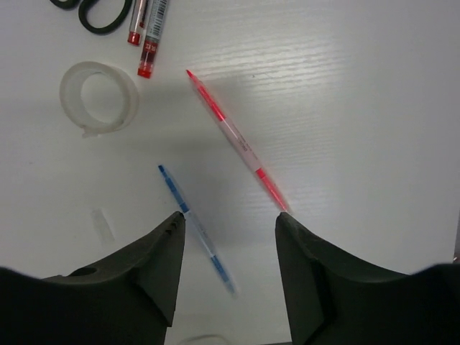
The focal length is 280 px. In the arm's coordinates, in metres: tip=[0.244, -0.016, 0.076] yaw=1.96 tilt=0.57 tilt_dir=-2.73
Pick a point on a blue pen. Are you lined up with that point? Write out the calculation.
Blue pen: pixel (205, 238)
Spot straight below the gripper: (232, 174)
Offset right in the image ≈ -0.024 m
Offset up in the image ≈ -0.059 m
Image right, in the arm's axes = (cos(yaw), sin(yaw)) = (cos(1.96), sin(1.96)) = (-0.379, 0.925)
Image up, in the arm's axes = (-sin(yaw), cos(yaw)) = (-0.925, -0.379)
Move = offset right * image right + offset up * image up = -0.024 * (-0.379, 0.925) + (-0.059) * (-0.925, -0.379) = (0.064, 0.000) m
Target = tip + move = (0.244, -0.016) + (0.064, 0.000) = (0.308, -0.016) m
Distance to move = sqrt(0.064^2 + 0.000^2) = 0.064 m
Lined up (within 0.02 m)? 0.064 >= 0.02, so no
